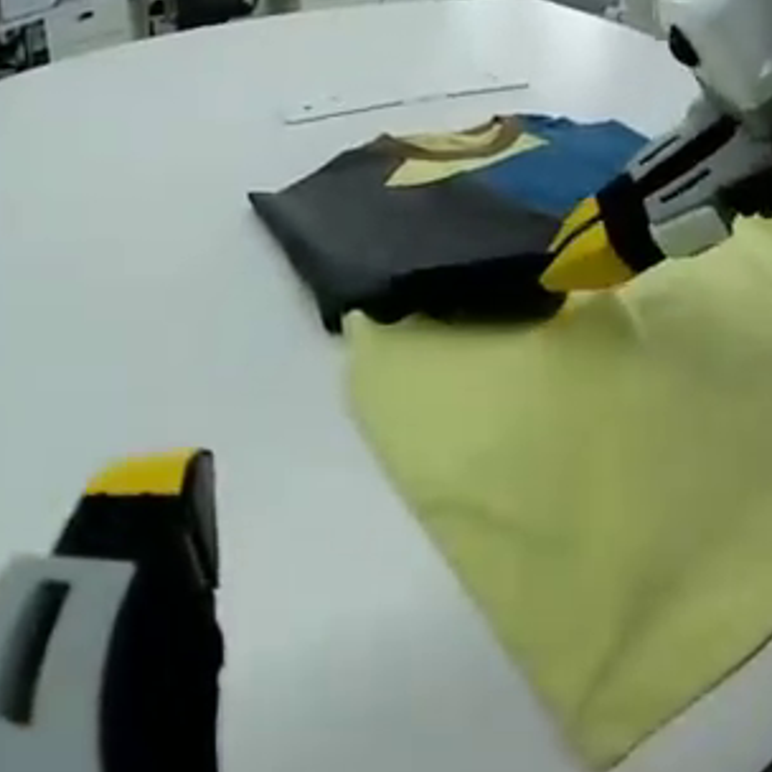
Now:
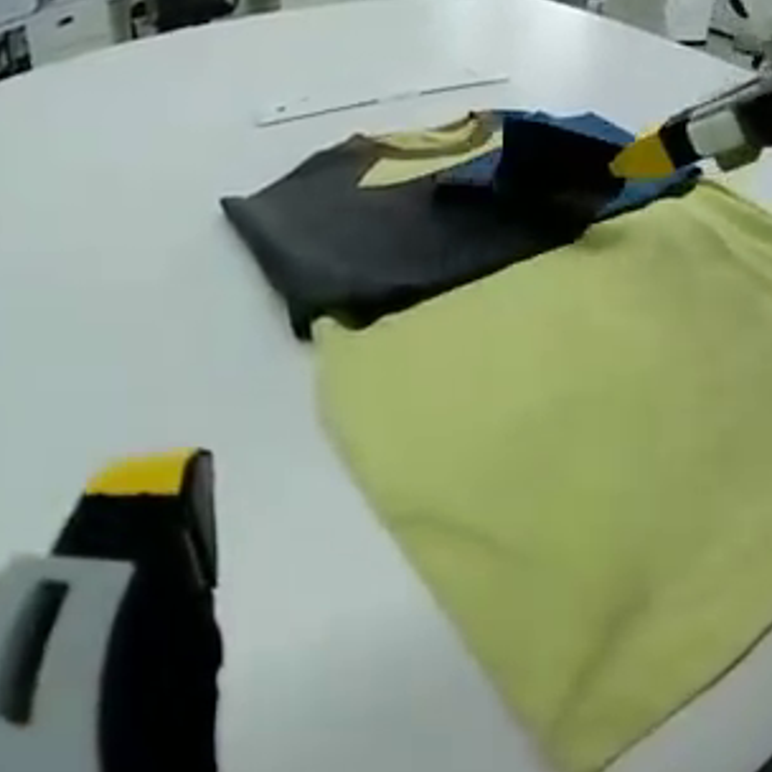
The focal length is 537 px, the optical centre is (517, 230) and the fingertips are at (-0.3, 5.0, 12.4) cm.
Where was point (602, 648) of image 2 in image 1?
[624, 636]
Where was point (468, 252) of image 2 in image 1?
[496, 252]
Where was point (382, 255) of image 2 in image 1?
[412, 252]
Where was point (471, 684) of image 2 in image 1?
[496, 670]
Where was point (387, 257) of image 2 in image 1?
[417, 255]
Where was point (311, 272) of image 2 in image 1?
[342, 268]
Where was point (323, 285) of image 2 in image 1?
[355, 281]
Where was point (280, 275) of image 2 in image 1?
[311, 270]
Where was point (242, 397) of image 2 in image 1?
[266, 393]
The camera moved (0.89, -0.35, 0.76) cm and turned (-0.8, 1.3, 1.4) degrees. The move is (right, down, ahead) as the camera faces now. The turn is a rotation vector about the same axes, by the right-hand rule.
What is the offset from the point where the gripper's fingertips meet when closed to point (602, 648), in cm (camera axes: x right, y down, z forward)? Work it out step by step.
Match in image 1: (624, 636)
Lens distortion: too large to triangulate
Estimated depth ≈ 14.3 cm
Right of the camera ≈ 3.0 cm
Down from the camera ≈ 14.5 cm
From the fingertips = (right, down, depth) − fingertips = (3.0, 14.5, 14.3) − (-0.3, 5.0, 12.4) = (3.3, 9.5, 1.9) cm
Between the fingers? no
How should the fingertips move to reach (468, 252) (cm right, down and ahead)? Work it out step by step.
Match in image 1: (496, 252)
Lens distortion: small
Corrected for the turn = (496, 252) rotated by (0.8, -1.3, -1.4) degrees = (484, 245)
Shift in x = 484 − 468 = 16 px
Pixels from centre = 484 − 517 = -33 px
Depth = (focal length × move right − pixels from centre × move ahead) ÷ shift = (537 × 0.89 − (-33) × 0.76) ÷ 16 = (477.93 − (-25.08)) ÷ 16 = 503.01 ÷ 16 = 31.4 cm
Right of the camera = (x − centre x) × depth ÷ focal length = (468 − 517) × 31.4 ÷ 537 = -2.9 cm
Down from the camera = (y − centre y) × depth ÷ focal length = (252 − 230) × 31.4 ÷ 537 = 1.3 cm
From the fingertips = (right, down, depth) − fingertips = (-2.9, 1.3, 31.4) − (-0.3, 5.0, 12.4) = (-2.6, -3.7, 19.0) cm
Between the fingers? no
